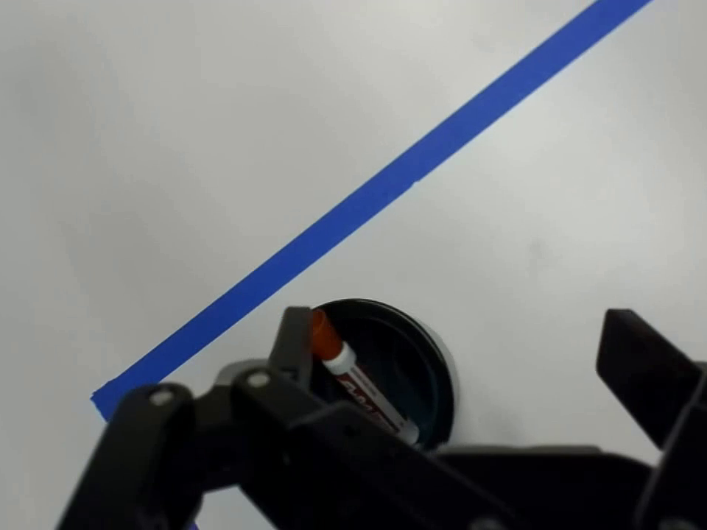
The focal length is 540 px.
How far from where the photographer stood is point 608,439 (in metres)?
0.325

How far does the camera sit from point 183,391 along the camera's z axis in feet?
0.363

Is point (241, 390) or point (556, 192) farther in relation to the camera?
point (556, 192)

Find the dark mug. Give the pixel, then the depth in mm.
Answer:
[423,361], 281 mm

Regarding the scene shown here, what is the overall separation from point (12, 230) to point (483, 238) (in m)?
0.388

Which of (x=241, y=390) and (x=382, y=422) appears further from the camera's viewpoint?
(x=382, y=422)

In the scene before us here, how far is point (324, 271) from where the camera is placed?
0.384 meters

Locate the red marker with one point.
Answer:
(359, 383)

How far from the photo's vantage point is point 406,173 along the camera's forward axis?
1.242 feet

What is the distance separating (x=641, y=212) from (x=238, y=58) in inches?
12.23

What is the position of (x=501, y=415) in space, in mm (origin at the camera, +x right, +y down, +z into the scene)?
(94, 96, 343)

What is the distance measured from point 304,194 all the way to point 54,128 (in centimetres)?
23.6

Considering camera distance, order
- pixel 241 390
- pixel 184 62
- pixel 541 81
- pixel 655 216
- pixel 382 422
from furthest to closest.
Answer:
pixel 184 62, pixel 541 81, pixel 655 216, pixel 382 422, pixel 241 390

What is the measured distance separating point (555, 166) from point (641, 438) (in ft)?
0.573

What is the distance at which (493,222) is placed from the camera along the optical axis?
0.359 meters

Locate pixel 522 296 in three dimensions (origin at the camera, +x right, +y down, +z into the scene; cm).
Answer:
(10.9, 2.0, 34.9)

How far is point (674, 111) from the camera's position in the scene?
0.339m

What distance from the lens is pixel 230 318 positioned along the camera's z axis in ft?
1.304

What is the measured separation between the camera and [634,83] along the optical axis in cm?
34.7
